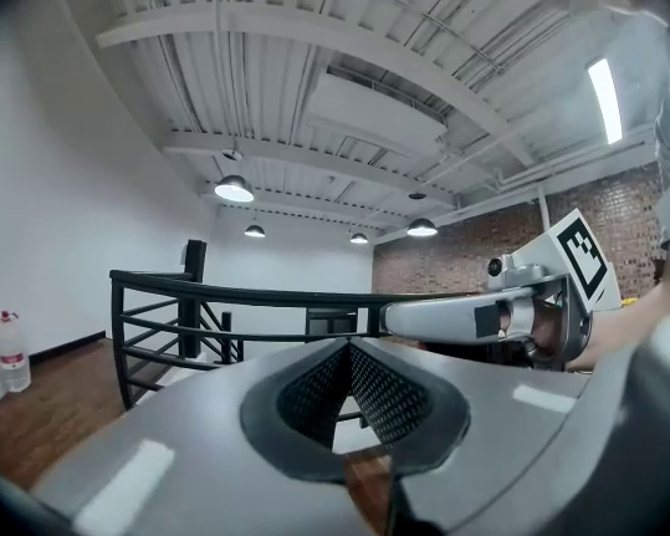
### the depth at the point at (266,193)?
It's about 13.6 feet away.

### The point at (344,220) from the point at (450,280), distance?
Approximately 12.4 feet.

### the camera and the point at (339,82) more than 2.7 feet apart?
Yes.

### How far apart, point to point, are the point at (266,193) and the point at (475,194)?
roughly 15.5 feet

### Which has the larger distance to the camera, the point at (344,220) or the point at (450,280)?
The point at (344,220) is the more distant one.

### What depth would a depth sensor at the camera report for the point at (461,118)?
Roughly 5.1 feet from the viewpoint.

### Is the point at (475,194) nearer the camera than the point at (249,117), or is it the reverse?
the point at (249,117)

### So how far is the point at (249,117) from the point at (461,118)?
Somewhere around 8.8 feet.

